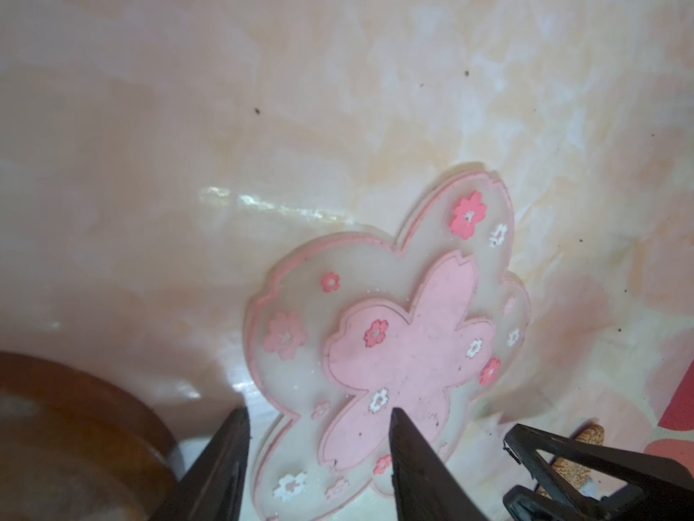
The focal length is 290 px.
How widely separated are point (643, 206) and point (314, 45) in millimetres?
239

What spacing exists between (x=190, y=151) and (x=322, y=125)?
0.113 ft

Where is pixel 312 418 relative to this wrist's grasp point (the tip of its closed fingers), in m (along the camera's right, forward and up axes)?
(-0.003, 0.014, -0.006)

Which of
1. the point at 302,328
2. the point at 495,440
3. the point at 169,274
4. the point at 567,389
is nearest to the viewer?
the point at 169,274

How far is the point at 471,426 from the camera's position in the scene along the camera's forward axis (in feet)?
0.592

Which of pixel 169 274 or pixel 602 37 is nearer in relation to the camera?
pixel 169 274

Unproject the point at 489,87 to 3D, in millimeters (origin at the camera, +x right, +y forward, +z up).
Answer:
(49, 106, 57)

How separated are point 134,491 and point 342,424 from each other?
0.230ft

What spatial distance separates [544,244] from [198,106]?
166 mm

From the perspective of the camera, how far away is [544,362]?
0.205 m

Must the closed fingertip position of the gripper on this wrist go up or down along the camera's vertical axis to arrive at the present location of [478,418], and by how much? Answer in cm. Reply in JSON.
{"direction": "down", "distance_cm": 3.8}

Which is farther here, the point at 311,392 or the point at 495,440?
the point at 495,440

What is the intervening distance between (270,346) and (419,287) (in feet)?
0.199

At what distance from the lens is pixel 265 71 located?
0.067 metres

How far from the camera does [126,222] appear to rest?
6.1cm

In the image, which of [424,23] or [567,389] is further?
[567,389]

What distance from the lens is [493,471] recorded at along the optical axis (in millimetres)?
221

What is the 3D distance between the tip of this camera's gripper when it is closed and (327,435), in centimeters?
2.6

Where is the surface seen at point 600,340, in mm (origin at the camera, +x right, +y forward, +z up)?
(192, 245, -57)

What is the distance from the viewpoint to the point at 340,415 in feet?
0.377

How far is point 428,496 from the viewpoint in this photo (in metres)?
0.064

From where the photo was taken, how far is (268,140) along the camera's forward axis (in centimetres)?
7.2

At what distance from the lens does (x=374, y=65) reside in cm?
8.1

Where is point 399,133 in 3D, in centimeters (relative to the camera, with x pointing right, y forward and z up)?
(1.6, 9.2, 3.7)

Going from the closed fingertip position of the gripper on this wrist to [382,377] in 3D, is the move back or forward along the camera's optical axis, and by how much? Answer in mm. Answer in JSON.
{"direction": "forward", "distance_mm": 27}

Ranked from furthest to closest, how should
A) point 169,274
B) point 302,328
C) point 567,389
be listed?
point 567,389
point 302,328
point 169,274
